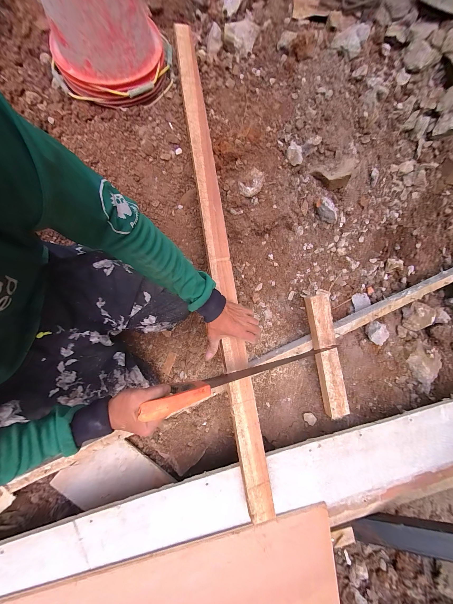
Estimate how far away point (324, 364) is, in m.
0.594
